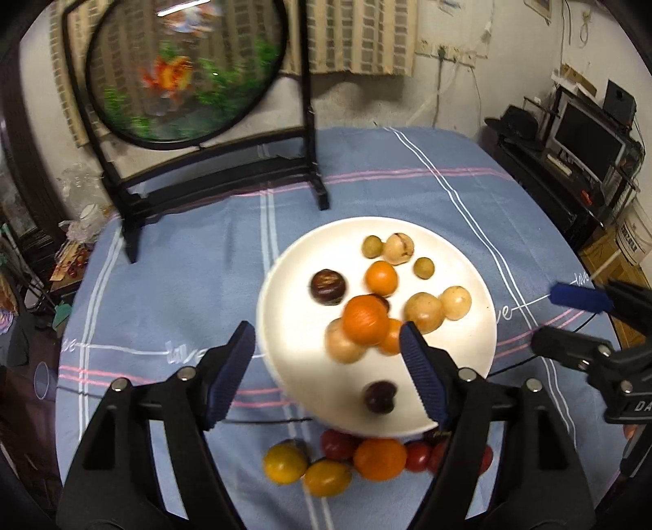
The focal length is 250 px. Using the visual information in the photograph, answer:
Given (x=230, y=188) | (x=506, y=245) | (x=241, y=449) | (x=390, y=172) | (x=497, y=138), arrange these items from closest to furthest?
(x=241, y=449), (x=506, y=245), (x=230, y=188), (x=390, y=172), (x=497, y=138)

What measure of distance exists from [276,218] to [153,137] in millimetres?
233

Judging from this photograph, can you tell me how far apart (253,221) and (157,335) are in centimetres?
21.6

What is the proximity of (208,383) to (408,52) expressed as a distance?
3.270ft

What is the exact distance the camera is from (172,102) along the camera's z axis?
0.802 feet

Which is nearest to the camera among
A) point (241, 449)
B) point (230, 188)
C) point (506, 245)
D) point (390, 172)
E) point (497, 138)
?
point (241, 449)

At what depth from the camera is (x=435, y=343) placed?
23.8 centimetres

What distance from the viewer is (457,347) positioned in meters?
0.232

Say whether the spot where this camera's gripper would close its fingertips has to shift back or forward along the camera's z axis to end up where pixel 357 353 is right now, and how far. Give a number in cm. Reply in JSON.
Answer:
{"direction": "forward", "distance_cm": 8.7}

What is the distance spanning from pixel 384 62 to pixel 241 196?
0.738 meters

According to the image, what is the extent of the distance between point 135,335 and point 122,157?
3.427 ft

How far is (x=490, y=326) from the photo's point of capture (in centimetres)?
22.1

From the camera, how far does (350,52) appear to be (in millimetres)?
629

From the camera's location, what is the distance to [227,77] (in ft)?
0.820

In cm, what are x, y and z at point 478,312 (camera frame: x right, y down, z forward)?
(17.4, 6.1, 24.2)

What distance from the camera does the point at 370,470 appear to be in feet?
0.472

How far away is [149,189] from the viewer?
0.431 meters

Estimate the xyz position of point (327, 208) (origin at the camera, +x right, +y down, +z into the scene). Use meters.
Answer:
(0.003, -0.078, 0.381)

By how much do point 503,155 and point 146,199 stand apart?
1338mm

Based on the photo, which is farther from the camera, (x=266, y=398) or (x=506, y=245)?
(x=506, y=245)

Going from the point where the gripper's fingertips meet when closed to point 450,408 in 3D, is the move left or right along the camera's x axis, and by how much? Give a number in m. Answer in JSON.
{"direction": "right", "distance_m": 0.039}

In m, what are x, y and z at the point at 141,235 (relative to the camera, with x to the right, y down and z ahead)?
(-0.329, -0.041, 0.357)

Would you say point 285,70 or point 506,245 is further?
point 285,70

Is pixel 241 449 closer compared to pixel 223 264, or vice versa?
pixel 241 449

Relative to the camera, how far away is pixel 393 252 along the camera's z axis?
0.283m

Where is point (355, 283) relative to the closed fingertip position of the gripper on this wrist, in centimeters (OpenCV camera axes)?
(3.5, -0.6, 15.6)

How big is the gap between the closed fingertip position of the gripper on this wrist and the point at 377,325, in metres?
0.079
